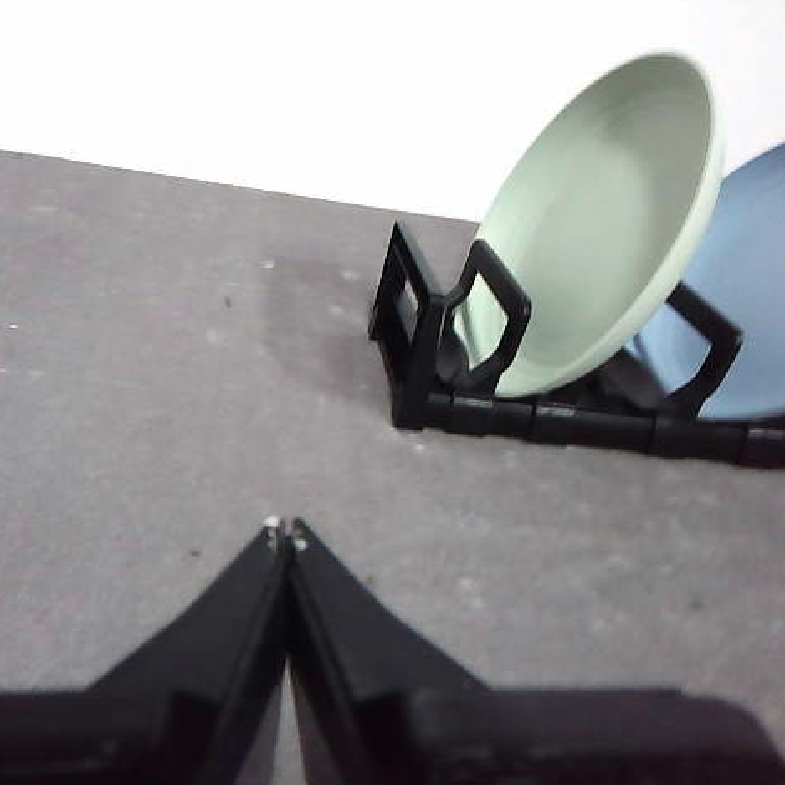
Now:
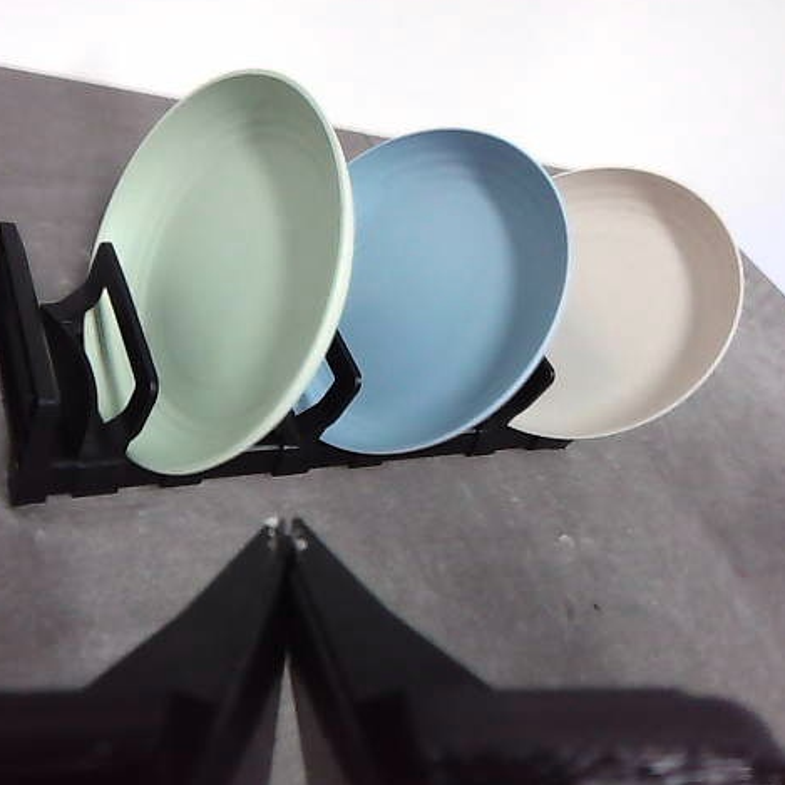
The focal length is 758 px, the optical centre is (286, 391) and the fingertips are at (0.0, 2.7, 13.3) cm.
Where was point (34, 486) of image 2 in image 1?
[412, 412]
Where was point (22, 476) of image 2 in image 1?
[402, 403]
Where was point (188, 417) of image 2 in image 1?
[550, 364]
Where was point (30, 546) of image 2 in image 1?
[410, 453]
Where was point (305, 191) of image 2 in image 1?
[676, 138]
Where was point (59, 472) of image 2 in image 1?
[434, 407]
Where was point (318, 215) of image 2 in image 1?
[690, 147]
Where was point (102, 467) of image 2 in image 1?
[473, 408]
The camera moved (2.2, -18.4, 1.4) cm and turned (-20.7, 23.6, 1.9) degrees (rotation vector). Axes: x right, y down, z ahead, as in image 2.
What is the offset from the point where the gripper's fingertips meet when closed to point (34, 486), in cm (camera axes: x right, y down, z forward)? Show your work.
In image 1: (412, 412)
Lens distortion: small
Without the rotation = (412, 412) rotated by (20.7, -23.6, -1.9) degrees = (85, 123)
Parallax in y = 123 - 486 = -363 px
Pixels from centre = 123 - 391 = -268 px
Depth = (focal length * move down - pixels from centre * move ahead) / parallax = (758 * (-18.4) - (-268) * 1.4) / (-363) = (-13947.2 - (-375.2)) / (-363) = -13572 / (-363) = 37.4 cm
Right of the camera = (x - centre x) * depth / focal length = (34 - 286) * 37.4 / 758 = -12.4 cm
Down from the camera = (y - centre y) * depth / focal length = (486 - 391) * 37.4 / 758 = 4.7 cm
From the fingertips = (right, down, depth) - fingertips = (-12.4, 4.7, 37.4) - (0.0, 2.7, 13.3) = (-12.4, 2.0, 24.1) cm
If I closed now, would that point be between the fingertips? no
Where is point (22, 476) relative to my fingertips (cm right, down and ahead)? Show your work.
In image 1: (402, 403)
Lens distortion: small
Without the rotation = (402, 403) rotated by (20.7, -23.6, -1.9) degrees = (73, 112)
Parallax in y = 112 - 476 = -364 px
Pixels from centre = 112 - 391 = -279 px
Depth = (focal length * move down - pixels from centre * move ahead) / parallax = (758 * (-18.4) - (-279) * 1.4) / (-364) = (-13947.2 - (-390.6)) / (-364) = -13556.6 / (-364) = 37.2 cm
Right of the camera = (x - centre x) * depth / focal length = (22 - 286) * 37.2 / 758 = -13.0 cm
Down from the camera = (y - centre y) * depth / focal length = (476 - 391) * 37.2 / 758 = 4.2 cm
From the fingertips = (right, down, depth) - fingertips = (-13.0, 4.2, 37.2) - (0.0, 2.7, 13.3) = (-13.0, 1.5, 23.9) cm
If I closed now, would that point be between the fingertips? no
